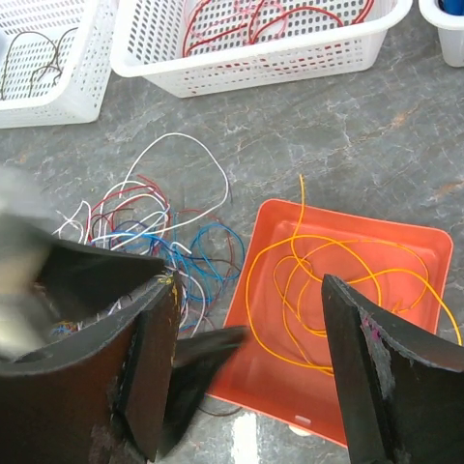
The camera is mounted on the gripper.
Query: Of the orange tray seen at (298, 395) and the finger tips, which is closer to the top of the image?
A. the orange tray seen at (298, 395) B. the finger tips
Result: B.
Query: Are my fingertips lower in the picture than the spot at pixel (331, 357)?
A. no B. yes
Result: A.
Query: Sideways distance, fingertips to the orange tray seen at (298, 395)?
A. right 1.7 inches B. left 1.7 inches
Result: A.
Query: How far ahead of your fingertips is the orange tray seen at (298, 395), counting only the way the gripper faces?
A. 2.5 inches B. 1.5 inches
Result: B.
